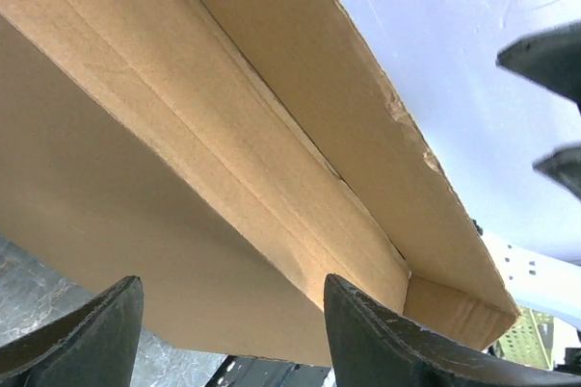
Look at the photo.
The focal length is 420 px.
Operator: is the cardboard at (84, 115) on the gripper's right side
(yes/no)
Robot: No
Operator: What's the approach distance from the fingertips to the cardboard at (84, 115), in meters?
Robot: Roughly 0.023 m.
